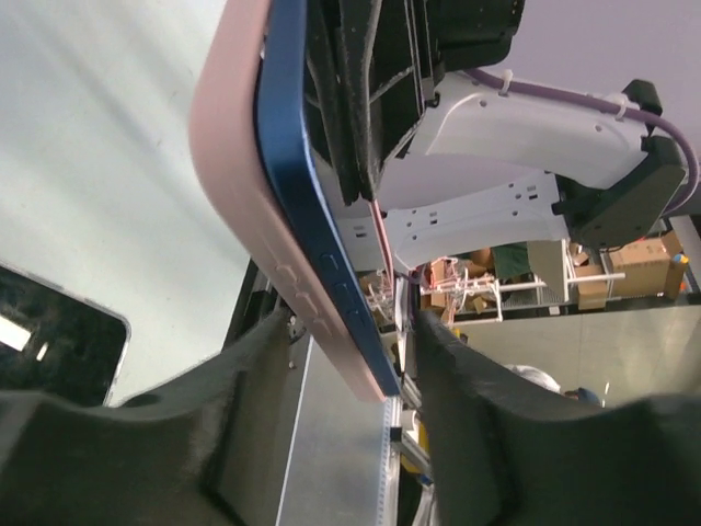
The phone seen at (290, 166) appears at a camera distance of 3 in.
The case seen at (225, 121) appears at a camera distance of 3 in.
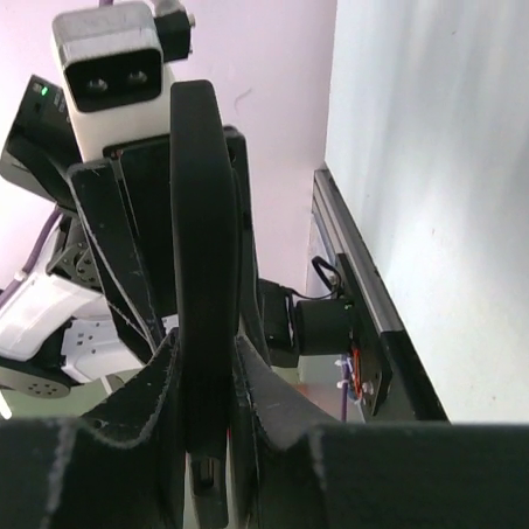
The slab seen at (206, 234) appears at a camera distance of 3 in.
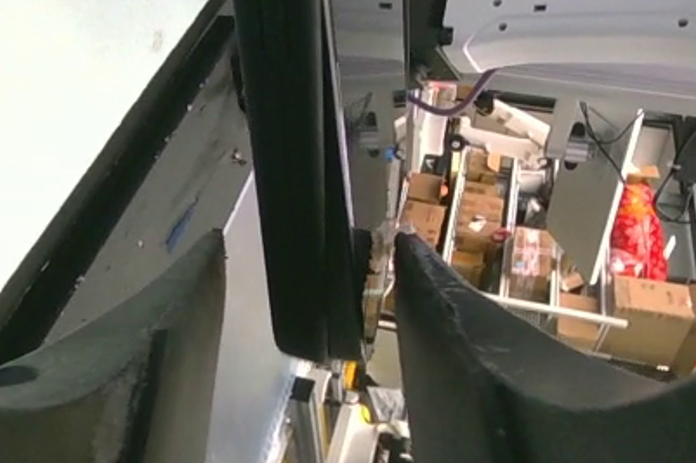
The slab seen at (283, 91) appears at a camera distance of 4 in.
